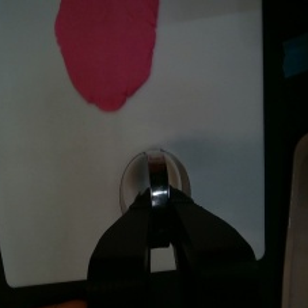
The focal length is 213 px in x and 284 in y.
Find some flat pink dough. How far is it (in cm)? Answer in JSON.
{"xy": [107, 56], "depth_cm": 18.7}
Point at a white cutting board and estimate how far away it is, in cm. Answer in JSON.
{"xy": [219, 83], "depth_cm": 18.8}
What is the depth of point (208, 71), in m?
0.187
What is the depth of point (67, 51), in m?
0.188
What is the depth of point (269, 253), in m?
0.208
